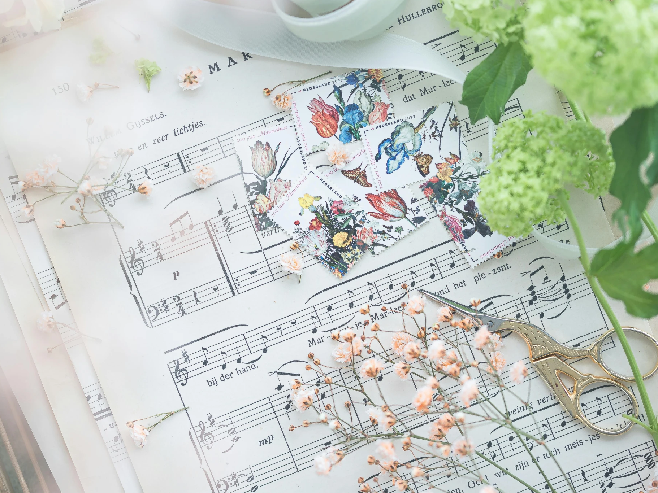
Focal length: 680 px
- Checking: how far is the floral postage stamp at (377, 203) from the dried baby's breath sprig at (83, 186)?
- 4.6 inches
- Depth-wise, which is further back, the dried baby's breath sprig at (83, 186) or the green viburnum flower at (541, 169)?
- The dried baby's breath sprig
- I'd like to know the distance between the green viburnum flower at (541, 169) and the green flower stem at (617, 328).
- 2.6 inches
